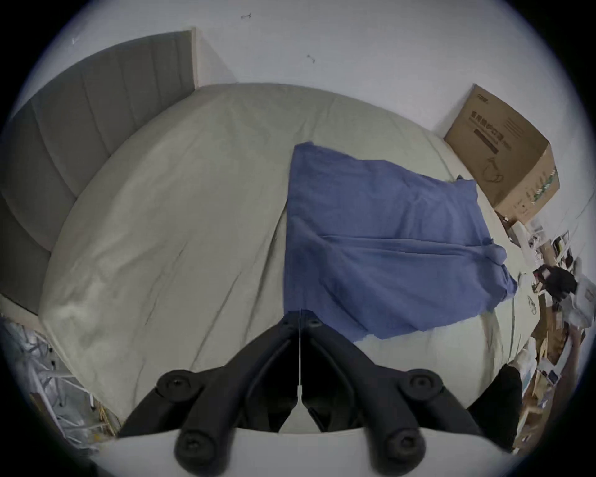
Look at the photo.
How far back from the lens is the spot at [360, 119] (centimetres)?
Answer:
Roughly 50.1 centimeters.
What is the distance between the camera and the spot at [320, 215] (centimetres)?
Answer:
Roughly 24.8 centimeters.
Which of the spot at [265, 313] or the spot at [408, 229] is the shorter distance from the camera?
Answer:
The spot at [265, 313].
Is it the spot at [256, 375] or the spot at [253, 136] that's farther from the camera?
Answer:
The spot at [253, 136].
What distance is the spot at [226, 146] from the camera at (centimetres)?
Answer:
Roughly 30.8 centimeters.
